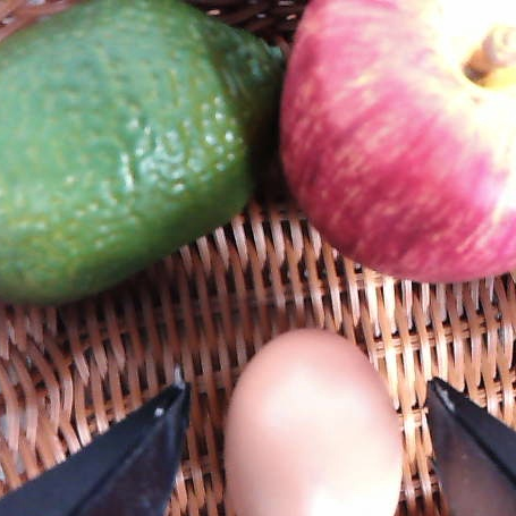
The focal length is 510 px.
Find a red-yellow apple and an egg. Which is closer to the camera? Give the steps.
Red-yellow apple: at (455, 130), depth ≈ 7.8 cm
Egg: at (314, 433), depth ≈ 11.4 cm
Depths: 7.8 < 11.4
Closer: red-yellow apple
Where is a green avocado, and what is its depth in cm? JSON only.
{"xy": [108, 136], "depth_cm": 9.1}
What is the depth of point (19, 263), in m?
0.098
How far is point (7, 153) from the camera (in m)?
0.088
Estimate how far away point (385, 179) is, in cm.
8.3
